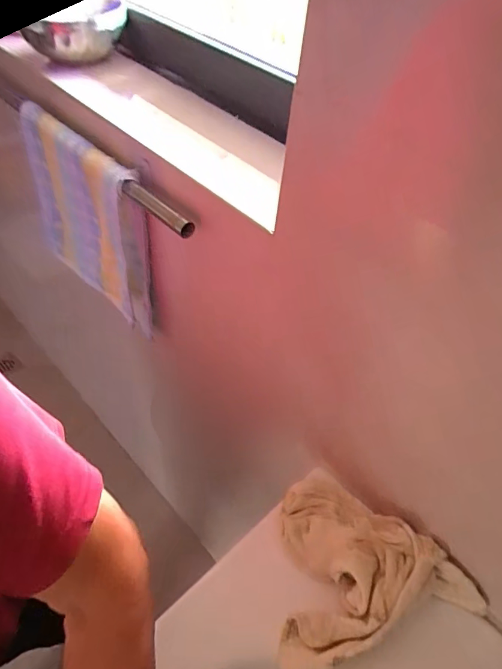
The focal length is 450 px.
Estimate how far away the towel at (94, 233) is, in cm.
58.9
